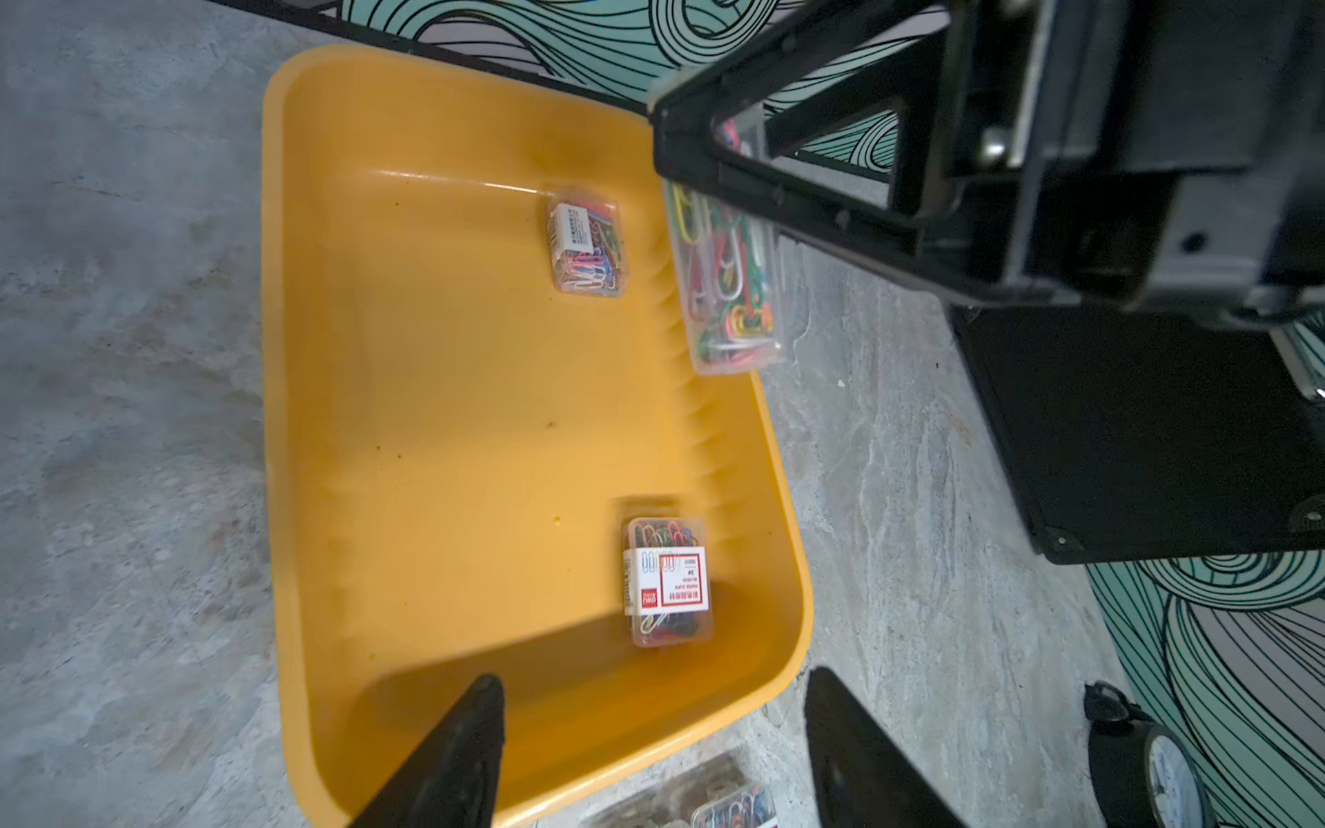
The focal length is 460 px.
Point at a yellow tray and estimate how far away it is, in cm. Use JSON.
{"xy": [490, 415], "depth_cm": 28.6}
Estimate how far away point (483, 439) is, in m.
0.280
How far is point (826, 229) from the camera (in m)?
0.104
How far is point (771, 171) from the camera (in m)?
0.108
